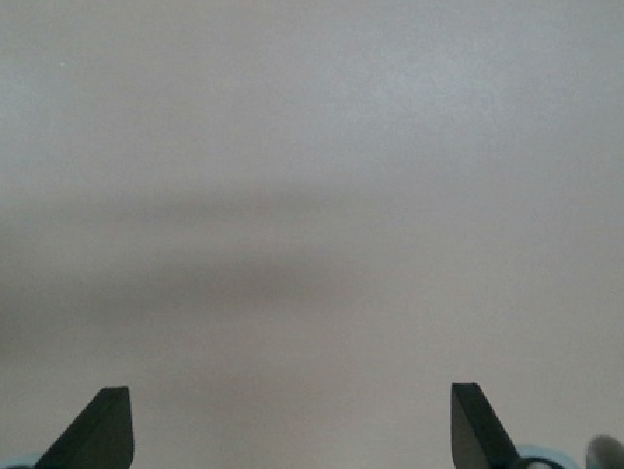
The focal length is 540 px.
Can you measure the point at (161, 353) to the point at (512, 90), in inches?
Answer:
19.7 inches.
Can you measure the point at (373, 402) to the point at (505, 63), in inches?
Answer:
16.3 inches.
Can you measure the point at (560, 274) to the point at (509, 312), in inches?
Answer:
2.8 inches.
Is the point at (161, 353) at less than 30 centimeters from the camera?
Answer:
No.
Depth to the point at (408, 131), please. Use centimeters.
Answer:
59.0 centimeters.
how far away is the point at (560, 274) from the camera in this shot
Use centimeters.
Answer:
61.0 centimeters.
